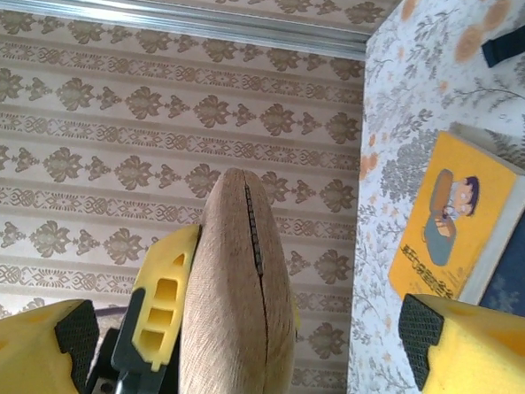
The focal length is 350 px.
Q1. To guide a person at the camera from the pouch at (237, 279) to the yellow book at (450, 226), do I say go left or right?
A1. right

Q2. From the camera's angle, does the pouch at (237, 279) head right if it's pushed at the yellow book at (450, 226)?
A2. yes

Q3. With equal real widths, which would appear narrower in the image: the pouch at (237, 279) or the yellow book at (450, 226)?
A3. the yellow book

